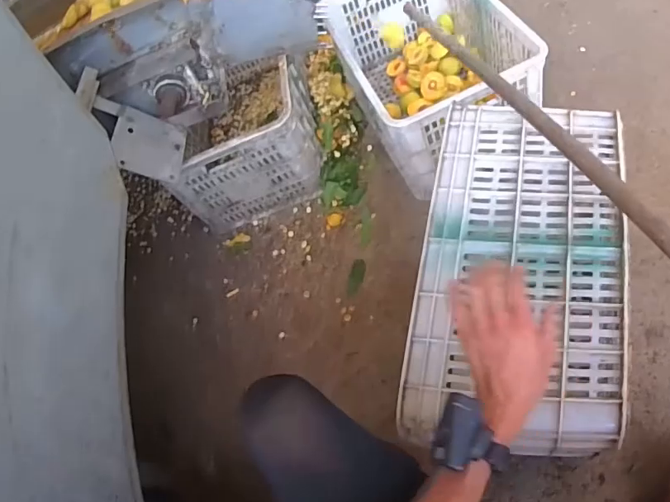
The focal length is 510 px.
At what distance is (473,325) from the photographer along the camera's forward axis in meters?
0.493

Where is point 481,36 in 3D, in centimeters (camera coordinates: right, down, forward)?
(33.6, -52.3, 111.8)

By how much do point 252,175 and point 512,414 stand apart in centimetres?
80.3

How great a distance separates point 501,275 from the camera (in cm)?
49.3

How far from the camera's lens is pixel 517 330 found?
0.471 metres

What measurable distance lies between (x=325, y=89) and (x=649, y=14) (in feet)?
3.080

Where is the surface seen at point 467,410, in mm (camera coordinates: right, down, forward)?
(111, 143, 426)

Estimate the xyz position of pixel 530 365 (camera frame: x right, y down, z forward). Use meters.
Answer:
(0.186, 0.115, 0.464)

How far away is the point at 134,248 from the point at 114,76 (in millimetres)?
581

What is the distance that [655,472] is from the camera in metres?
0.619

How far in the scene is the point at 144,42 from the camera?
2.734 ft

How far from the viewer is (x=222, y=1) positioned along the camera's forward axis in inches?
31.88

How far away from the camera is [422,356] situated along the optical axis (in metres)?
0.610

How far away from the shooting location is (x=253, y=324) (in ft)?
3.618

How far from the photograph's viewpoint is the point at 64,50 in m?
0.837

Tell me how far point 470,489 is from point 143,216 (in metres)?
1.206
